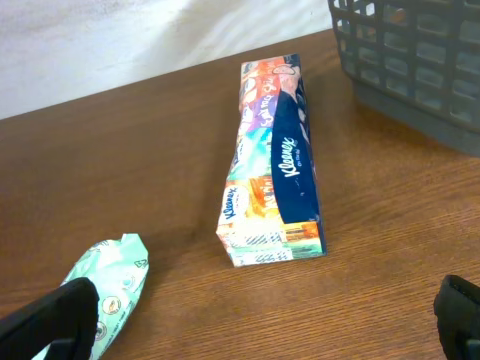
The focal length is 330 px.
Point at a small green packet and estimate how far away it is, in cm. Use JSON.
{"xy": [108, 290], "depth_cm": 8.7}
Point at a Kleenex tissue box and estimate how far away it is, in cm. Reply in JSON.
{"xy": [273, 164], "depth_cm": 25.7}
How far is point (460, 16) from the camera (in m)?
0.21
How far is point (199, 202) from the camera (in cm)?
33.0
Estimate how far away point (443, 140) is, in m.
0.31
